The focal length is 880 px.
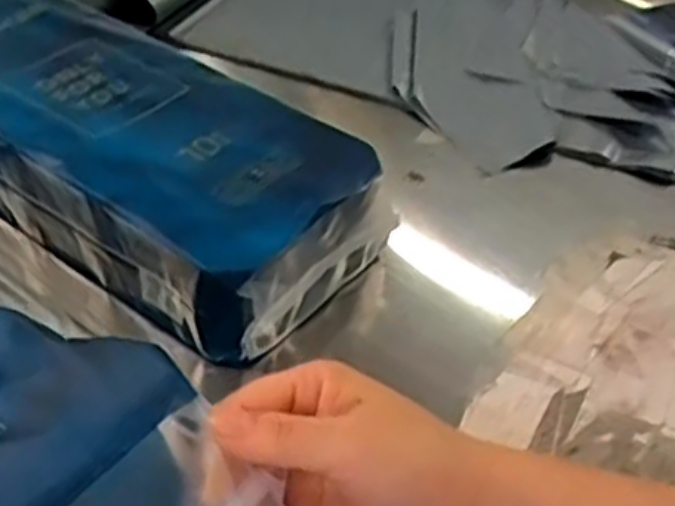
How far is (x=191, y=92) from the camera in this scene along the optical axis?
83.1 centimetres

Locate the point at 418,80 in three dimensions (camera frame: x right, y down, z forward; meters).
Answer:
(0.094, -0.200, 1.021)

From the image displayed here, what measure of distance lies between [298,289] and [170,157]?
162 millimetres

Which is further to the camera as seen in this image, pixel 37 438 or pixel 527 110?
pixel 527 110

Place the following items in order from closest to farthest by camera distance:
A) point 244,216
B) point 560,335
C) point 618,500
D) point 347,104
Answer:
point 618,500
point 244,216
point 560,335
point 347,104

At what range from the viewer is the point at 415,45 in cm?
103.8

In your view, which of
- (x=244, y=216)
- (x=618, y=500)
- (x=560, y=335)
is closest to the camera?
(x=618, y=500)

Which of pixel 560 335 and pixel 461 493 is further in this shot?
pixel 560 335

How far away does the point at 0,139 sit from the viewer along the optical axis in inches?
29.93

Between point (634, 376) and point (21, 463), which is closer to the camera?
point (21, 463)

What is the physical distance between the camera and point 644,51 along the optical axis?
111.7 cm

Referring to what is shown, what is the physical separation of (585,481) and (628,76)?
84.6 centimetres

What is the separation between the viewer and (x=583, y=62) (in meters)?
1.080

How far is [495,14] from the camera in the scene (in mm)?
1080

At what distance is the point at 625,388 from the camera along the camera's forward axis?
75.0 centimetres

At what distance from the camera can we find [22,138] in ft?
2.480

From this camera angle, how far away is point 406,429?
339 mm

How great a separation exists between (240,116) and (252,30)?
0.500 m

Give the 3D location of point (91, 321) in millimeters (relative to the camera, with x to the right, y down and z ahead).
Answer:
(-238, 66, 841)

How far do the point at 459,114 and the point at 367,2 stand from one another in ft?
0.898

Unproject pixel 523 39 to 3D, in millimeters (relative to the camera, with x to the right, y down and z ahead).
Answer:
(228, -263, 1082)

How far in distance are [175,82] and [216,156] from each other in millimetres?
122

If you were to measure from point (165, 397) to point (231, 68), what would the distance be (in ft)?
2.584
